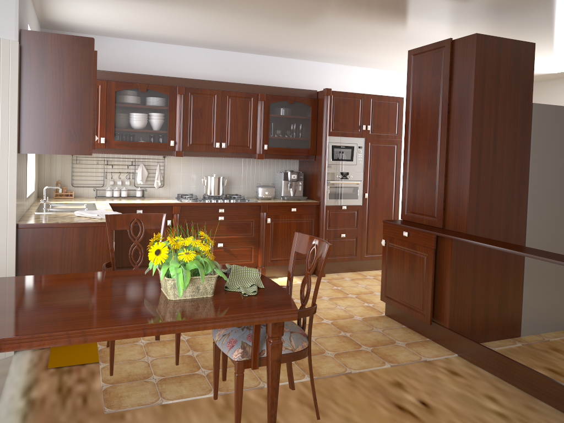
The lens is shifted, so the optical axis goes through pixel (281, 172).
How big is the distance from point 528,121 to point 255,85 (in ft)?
8.68

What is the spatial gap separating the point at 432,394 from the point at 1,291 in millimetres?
2240

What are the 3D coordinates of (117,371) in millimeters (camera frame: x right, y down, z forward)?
(-967, 1167, 2855)

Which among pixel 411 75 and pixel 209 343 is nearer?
pixel 209 343

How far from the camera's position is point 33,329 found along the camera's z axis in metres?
1.45

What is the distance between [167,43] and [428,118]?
289 centimetres

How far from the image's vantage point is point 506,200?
3.53 m

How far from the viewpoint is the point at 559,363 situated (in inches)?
126

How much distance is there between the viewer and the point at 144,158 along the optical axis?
510cm

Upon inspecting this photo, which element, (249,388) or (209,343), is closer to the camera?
(249,388)

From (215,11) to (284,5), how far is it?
0.60 meters

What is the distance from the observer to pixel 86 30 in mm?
4688

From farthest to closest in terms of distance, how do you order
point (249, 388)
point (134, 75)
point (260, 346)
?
point (134, 75)
point (249, 388)
point (260, 346)

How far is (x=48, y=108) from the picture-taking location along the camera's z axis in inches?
123

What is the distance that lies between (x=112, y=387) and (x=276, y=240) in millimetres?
2660

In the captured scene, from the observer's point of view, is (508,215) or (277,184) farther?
(277,184)

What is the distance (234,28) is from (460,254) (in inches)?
108

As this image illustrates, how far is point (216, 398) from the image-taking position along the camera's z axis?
2185mm

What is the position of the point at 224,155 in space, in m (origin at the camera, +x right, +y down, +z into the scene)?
(-0.59, -0.17, 5.01)

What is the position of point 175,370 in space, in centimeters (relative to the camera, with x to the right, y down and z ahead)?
(-63, 118, 289)

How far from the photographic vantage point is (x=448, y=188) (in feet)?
11.8

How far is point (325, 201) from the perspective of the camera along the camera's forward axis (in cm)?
527

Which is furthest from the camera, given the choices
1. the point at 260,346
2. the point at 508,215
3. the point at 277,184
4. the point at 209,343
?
the point at 277,184
